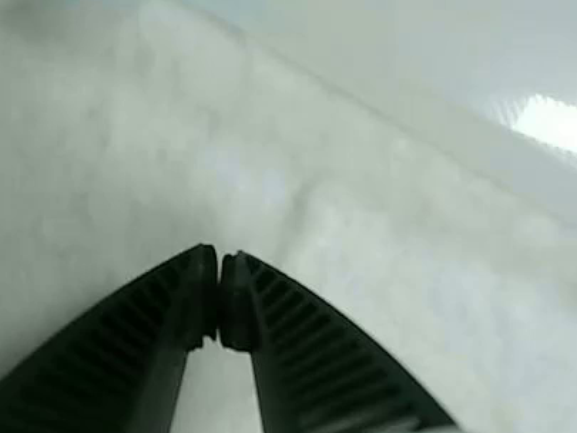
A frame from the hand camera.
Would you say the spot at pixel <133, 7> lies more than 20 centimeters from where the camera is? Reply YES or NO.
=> NO
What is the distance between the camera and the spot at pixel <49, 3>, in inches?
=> 6.1
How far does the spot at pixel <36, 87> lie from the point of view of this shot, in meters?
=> 0.151
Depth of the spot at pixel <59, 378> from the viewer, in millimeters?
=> 94
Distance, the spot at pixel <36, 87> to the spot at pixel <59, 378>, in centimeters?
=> 8.3
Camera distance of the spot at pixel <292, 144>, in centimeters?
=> 15.8
